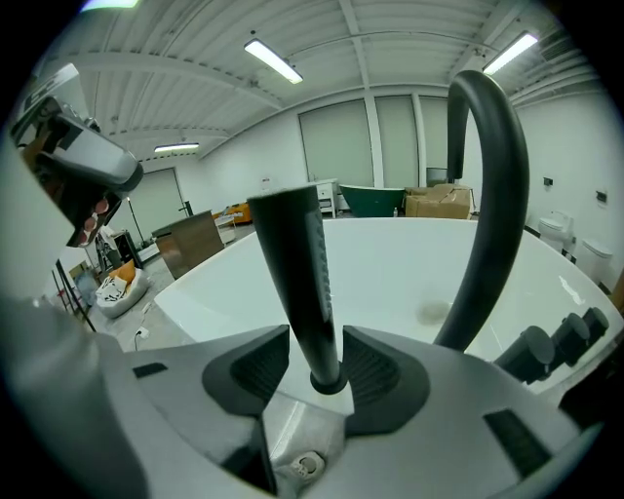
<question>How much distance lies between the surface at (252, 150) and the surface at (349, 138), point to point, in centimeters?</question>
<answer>260.4 cm</answer>
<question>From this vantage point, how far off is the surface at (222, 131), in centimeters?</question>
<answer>305.0 cm</answer>
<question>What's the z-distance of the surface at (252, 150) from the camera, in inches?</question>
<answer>134.4 in</answer>
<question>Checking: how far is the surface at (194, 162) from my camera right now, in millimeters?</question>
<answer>3827 mm</answer>
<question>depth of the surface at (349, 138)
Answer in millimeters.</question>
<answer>2719 mm</answer>
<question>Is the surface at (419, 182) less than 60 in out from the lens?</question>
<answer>no</answer>
